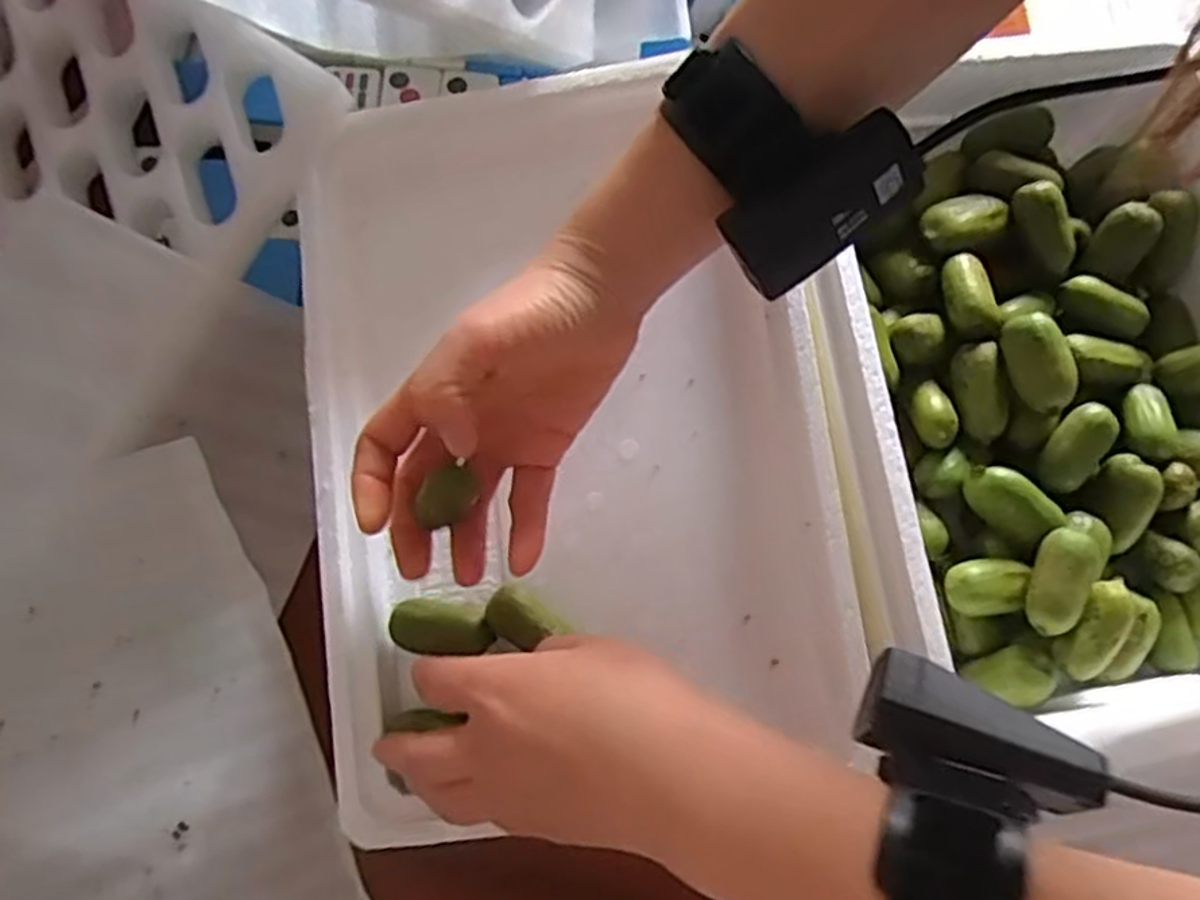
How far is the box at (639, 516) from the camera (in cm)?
39.3
